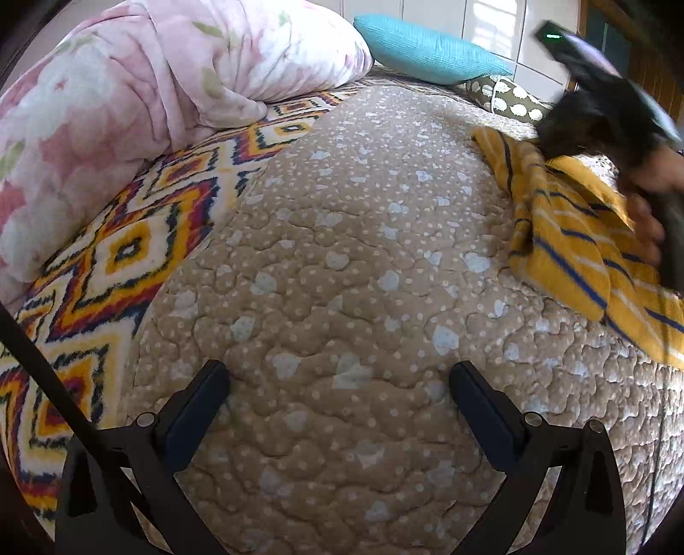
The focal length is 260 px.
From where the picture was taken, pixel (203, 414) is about 7.6 centimeters away.
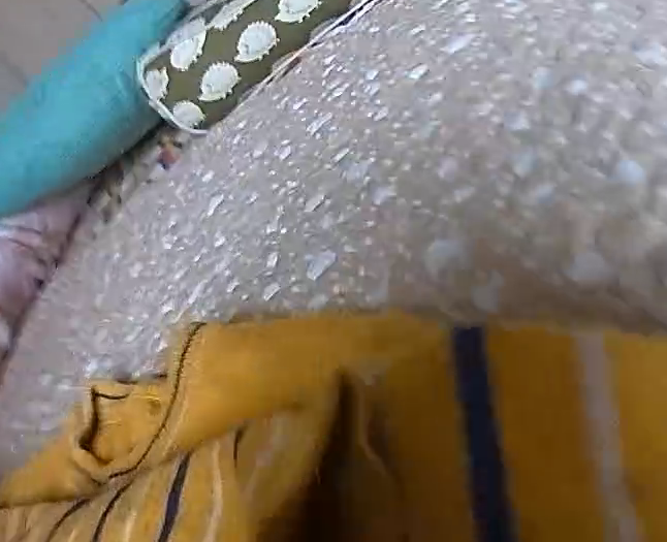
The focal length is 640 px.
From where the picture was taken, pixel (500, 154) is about 23.4 centimeters away.
